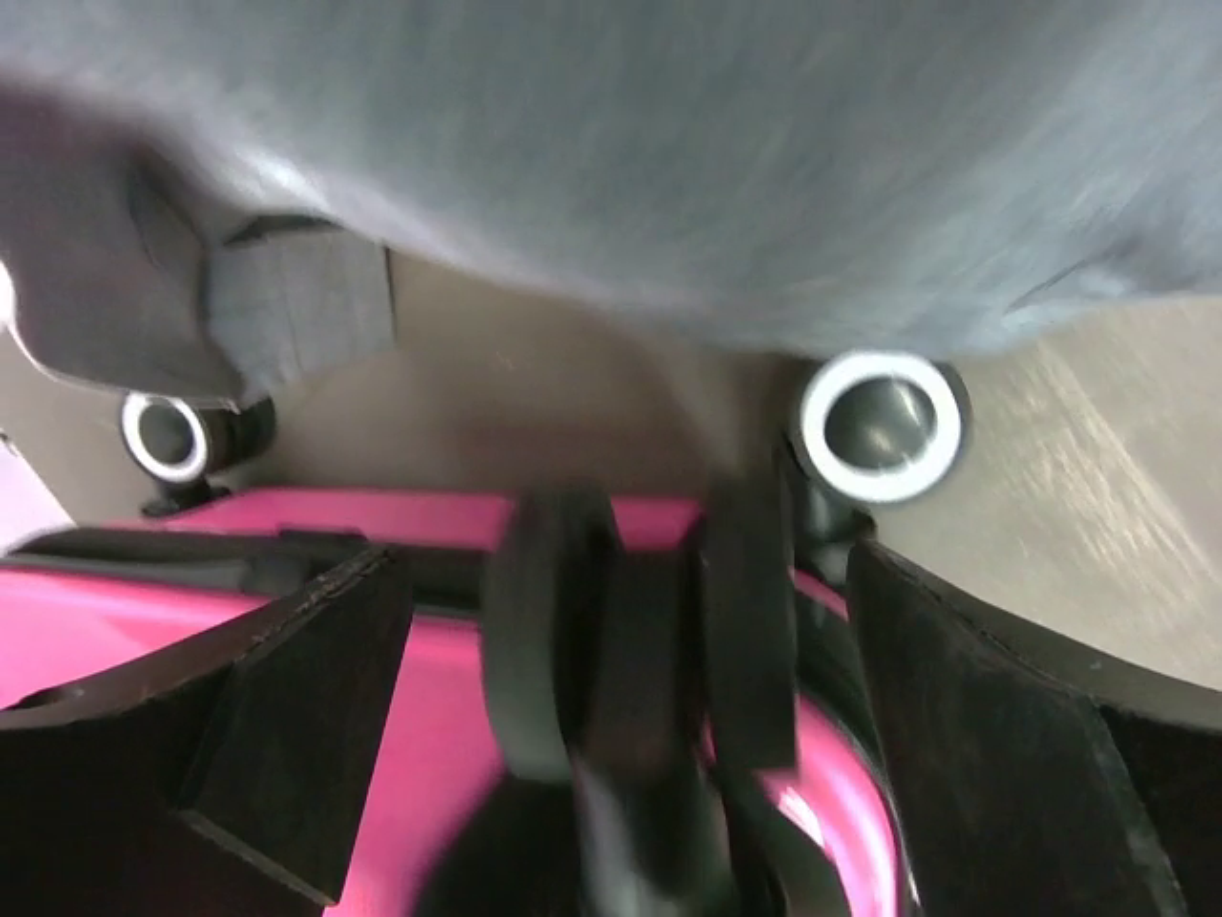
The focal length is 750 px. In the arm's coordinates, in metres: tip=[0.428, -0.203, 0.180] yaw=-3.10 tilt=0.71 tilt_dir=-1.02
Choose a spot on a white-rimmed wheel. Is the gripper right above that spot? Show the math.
White-rimmed wheel: pixel (881, 425)
Where the gripper would land: (785, 413)
Gap right in the picture ≈ 0.038 m
Gap up in the picture ≈ 0.007 m
Picture right, in the arm's axes = (cos(yaw), sin(yaw)) = (cos(-3.10), sin(-3.10)) = (-0.999, -0.042)
Picture up, in the arm's axes = (-sin(yaw), cos(yaw)) = (0.042, -0.999)
Move = gap right × picture right + gap up × picture up = 0.038 × (-0.999, -0.042) + 0.007 × (0.042, -0.999) = (-0.038, -0.009) m
Target = tip + move = (0.428, -0.203) + (-0.038, -0.009) = (0.390, -0.212) m
Distance to move = √((-0.038)² + (-0.009)²) = 0.039 m
Lined up (within 0.02 m)? 0.039 ≥ 0.02, so no
